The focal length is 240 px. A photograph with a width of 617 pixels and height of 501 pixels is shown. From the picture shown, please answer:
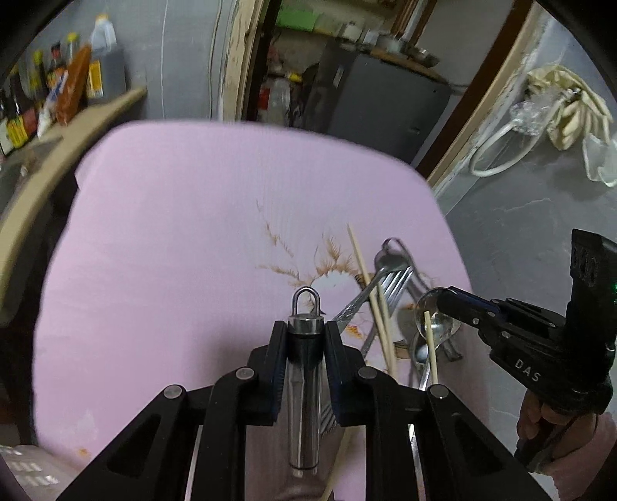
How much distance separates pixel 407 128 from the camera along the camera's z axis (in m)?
0.881

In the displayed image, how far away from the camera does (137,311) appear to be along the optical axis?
0.153 meters

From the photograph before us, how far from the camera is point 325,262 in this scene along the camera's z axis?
226 millimetres

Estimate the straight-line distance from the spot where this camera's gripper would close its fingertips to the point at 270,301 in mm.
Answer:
69

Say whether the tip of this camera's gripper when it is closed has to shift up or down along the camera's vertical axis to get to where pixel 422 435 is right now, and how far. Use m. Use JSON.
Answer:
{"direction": "down", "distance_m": 0.021}

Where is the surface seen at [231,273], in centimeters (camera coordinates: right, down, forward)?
(-6.2, 0.4, 19.4)

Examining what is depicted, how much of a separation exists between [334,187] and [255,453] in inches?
11.03

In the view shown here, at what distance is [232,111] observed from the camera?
494mm

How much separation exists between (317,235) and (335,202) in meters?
0.056

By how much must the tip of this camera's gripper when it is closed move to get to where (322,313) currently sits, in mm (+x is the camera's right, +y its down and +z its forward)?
(15, 3, 68)

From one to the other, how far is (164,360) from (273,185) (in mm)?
204

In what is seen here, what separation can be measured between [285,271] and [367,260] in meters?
0.088

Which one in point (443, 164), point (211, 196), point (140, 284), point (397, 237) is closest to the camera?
point (140, 284)

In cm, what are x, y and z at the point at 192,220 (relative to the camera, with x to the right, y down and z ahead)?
(-10.7, -4.6, 20.4)

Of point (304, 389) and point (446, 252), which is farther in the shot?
point (446, 252)

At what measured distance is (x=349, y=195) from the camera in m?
0.277

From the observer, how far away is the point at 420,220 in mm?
290

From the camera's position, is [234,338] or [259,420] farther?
[234,338]

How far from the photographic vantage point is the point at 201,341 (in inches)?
6.31

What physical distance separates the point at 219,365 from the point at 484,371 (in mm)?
282

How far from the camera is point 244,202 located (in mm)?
231

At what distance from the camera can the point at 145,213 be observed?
0.187 meters

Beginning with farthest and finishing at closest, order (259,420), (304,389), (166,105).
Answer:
1. (166,105)
2. (304,389)
3. (259,420)

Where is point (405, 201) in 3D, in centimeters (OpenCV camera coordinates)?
(13.9, -9.4, 30.1)

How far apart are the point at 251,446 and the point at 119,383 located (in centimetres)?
10.9

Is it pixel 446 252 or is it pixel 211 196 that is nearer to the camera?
pixel 211 196

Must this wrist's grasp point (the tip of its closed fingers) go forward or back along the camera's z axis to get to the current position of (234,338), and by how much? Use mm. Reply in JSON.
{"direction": "forward", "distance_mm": 39}
